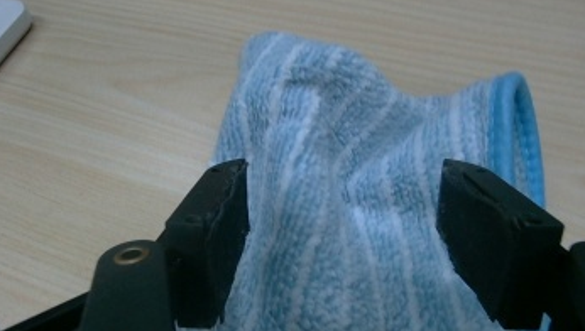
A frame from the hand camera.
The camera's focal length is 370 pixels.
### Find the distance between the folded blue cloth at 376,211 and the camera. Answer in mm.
136 millimeters

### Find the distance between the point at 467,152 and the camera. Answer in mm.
122 millimeters

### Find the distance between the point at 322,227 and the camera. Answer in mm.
121 millimeters

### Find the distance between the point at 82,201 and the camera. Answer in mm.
165 millimeters

